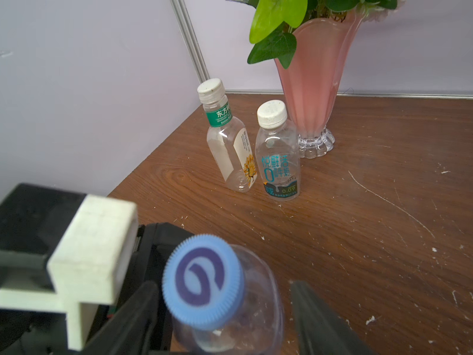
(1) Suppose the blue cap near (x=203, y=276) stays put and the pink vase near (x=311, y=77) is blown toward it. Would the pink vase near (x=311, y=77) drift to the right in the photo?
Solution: no
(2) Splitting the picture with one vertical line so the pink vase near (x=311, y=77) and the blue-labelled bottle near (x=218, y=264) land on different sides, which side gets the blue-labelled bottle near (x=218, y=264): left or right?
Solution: left
